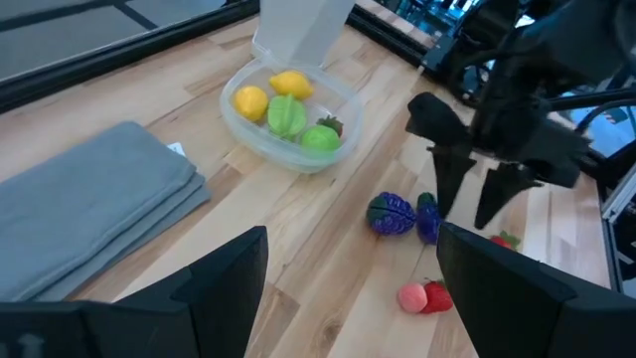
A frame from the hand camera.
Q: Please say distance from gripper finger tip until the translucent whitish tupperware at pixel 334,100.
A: about 0.434 m
